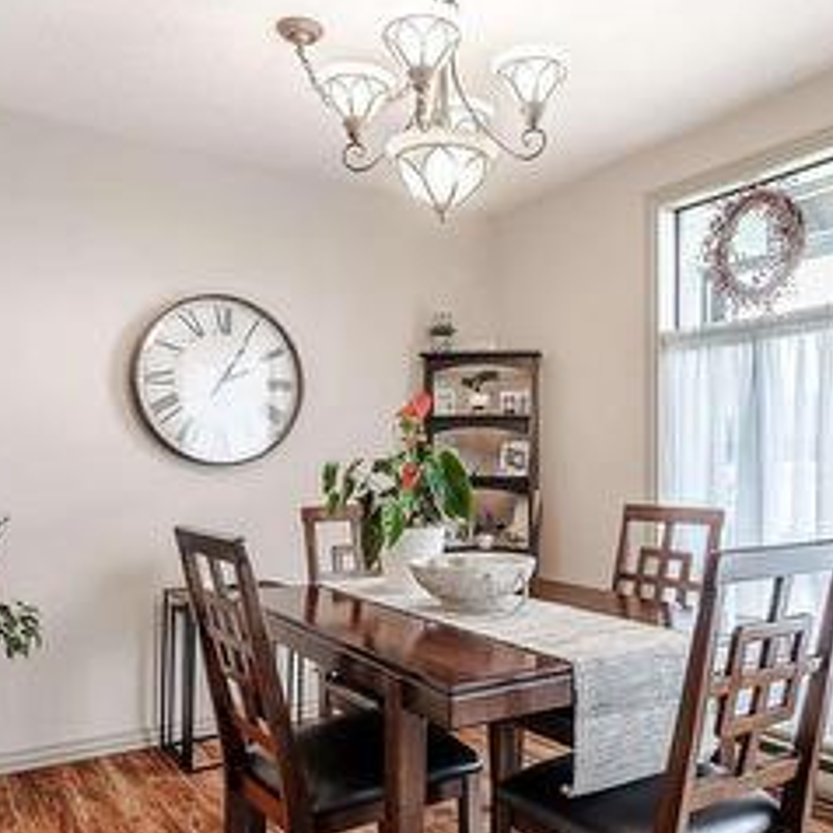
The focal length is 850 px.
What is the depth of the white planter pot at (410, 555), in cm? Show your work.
Edges: (412, 527), (412, 592)
Physical span ≈ 18.1 cm
Span in pixels = 592 - 527 = 65 px
Distance from the camera = focal length · physical span / span in pixels = 850 · 18.1 / 65 = 236.7 cm
